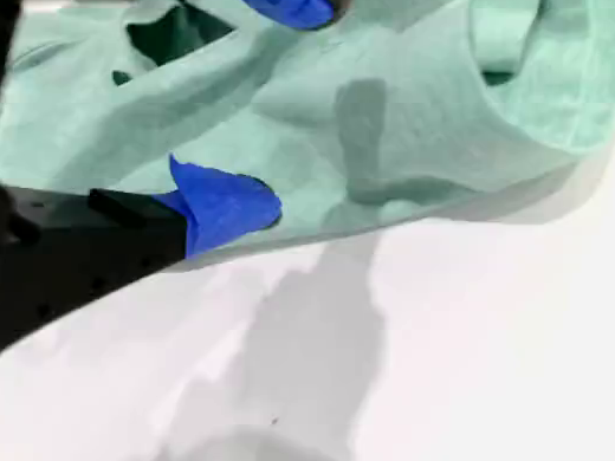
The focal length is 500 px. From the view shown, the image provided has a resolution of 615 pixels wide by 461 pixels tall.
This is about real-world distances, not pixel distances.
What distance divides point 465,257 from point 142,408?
13.1 cm

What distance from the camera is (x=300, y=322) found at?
175 mm

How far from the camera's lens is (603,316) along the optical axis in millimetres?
132

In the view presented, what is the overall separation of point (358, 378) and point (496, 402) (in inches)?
1.57

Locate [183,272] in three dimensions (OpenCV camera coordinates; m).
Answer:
(-0.049, 0.018, 0.208)

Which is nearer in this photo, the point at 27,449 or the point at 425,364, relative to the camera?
the point at 425,364

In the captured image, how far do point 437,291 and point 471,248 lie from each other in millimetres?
18

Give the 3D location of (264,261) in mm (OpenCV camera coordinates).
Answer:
(-16, 13, 189)

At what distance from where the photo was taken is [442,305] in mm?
152

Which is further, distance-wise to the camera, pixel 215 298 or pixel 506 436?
pixel 215 298

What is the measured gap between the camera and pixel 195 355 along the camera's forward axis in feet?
0.631

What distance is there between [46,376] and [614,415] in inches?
8.13

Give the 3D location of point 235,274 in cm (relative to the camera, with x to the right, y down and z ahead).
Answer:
(-2.7, 1.8, 19.4)

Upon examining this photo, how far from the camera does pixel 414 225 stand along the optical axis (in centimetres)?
16.4

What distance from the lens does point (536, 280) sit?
0.465ft

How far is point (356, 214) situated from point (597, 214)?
6.7 centimetres

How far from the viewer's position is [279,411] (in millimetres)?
168

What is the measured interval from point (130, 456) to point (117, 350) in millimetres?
42

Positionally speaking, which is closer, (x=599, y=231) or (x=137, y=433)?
(x=599, y=231)

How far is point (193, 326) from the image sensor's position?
0.197 m

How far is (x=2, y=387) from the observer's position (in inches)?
9.21
